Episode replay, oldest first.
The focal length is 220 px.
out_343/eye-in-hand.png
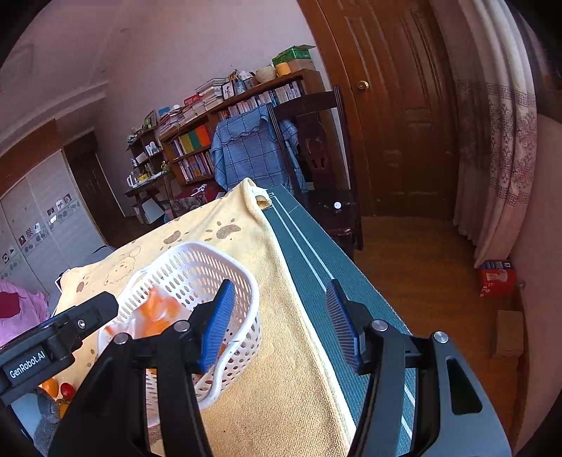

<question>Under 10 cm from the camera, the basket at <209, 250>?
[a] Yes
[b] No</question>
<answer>b</answer>
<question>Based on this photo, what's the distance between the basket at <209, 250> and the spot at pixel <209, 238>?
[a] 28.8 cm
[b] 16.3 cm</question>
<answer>b</answer>
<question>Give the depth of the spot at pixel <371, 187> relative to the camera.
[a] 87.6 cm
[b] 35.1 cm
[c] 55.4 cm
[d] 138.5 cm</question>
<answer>d</answer>
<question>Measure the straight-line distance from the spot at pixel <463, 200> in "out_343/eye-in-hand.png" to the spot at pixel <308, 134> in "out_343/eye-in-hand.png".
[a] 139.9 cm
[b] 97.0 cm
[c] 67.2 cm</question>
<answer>b</answer>
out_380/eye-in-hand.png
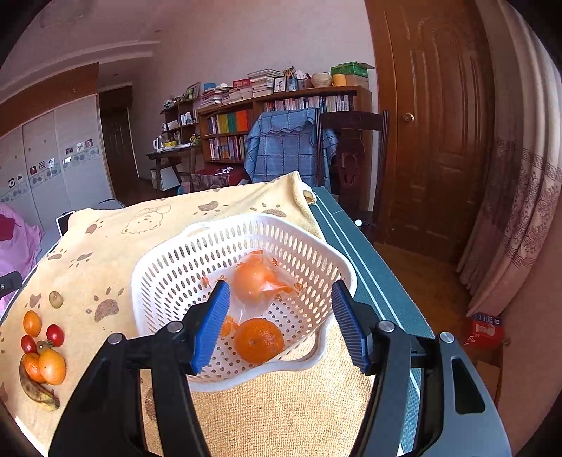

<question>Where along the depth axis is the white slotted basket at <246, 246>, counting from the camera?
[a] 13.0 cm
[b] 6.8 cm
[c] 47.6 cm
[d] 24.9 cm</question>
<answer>d</answer>
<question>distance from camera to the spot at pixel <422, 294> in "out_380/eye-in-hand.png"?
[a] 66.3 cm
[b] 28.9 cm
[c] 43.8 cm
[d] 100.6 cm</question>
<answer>d</answer>
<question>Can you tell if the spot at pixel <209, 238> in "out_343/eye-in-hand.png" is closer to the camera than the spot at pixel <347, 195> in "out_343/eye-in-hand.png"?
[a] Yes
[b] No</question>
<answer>a</answer>
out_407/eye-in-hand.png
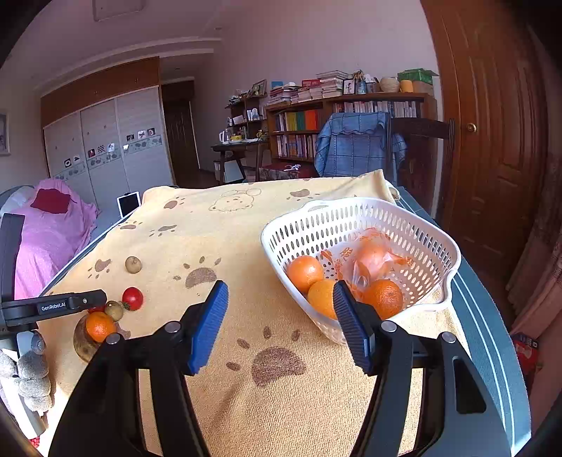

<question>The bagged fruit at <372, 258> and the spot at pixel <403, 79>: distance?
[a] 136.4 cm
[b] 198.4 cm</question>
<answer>a</answer>
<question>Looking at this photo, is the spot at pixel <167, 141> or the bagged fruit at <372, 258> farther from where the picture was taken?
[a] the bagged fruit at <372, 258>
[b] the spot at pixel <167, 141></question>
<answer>b</answer>
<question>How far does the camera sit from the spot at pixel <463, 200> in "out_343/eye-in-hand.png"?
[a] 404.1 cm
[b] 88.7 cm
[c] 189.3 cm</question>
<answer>b</answer>
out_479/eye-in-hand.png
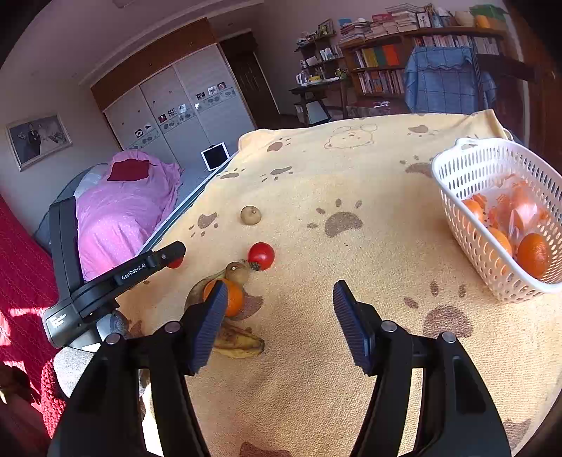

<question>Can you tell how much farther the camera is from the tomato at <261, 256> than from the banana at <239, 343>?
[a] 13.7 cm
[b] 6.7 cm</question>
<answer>b</answer>
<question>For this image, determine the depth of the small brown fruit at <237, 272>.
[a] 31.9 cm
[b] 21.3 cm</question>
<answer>b</answer>
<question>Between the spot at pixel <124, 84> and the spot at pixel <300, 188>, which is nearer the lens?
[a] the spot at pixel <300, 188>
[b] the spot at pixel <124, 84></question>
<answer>a</answer>
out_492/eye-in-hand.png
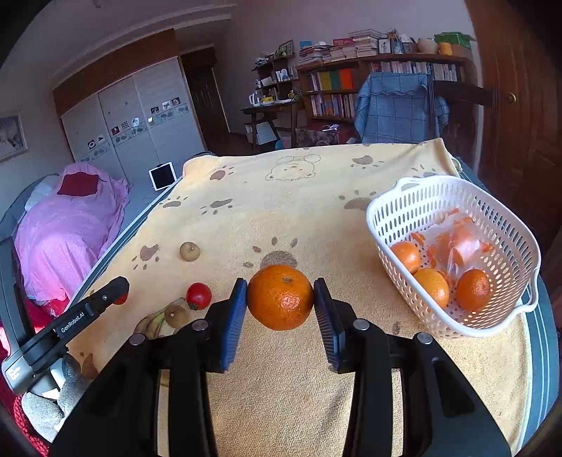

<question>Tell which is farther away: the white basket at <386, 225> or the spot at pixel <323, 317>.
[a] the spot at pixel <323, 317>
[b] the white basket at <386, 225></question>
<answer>b</answer>
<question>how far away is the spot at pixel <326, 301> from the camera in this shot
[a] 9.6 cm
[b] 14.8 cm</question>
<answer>a</answer>
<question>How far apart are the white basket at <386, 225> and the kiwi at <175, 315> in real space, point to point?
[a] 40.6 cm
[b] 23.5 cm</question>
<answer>b</answer>
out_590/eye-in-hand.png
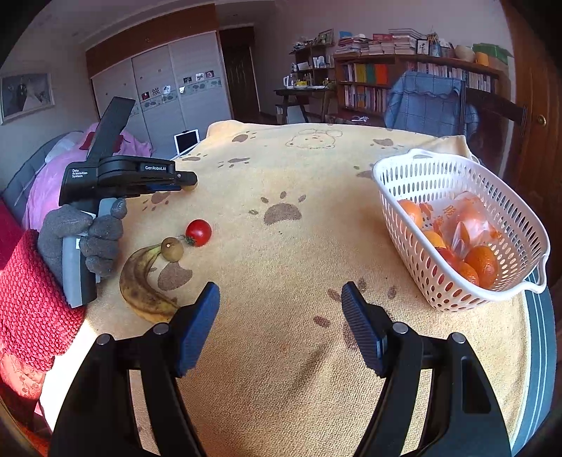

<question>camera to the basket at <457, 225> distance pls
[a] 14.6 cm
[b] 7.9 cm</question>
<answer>a</answer>
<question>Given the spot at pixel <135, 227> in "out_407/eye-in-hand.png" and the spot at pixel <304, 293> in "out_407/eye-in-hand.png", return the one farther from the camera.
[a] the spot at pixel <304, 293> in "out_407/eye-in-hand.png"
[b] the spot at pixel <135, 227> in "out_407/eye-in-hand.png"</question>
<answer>b</answer>
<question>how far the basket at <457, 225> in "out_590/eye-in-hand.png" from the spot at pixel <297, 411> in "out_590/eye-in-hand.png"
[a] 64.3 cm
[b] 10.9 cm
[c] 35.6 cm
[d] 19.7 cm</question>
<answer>d</answer>
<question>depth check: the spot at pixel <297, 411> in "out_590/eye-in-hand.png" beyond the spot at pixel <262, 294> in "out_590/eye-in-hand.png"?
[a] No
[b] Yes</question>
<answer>a</answer>
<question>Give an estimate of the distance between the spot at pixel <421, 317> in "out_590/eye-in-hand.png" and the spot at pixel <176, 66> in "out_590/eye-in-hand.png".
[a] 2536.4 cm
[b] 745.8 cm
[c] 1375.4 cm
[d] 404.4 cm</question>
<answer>d</answer>
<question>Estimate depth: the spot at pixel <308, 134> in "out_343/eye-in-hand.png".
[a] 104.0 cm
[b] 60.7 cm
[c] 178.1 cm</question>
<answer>a</answer>
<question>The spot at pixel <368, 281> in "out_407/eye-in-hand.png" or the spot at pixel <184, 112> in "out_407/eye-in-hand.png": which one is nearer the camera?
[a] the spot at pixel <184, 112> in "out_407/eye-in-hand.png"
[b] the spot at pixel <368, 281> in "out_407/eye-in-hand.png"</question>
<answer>b</answer>
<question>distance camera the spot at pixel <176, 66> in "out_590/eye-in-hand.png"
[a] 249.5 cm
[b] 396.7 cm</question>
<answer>a</answer>
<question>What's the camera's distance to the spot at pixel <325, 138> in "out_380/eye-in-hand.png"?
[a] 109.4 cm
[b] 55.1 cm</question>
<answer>a</answer>
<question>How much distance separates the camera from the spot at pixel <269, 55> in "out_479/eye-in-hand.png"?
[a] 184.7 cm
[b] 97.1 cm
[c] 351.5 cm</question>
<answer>c</answer>
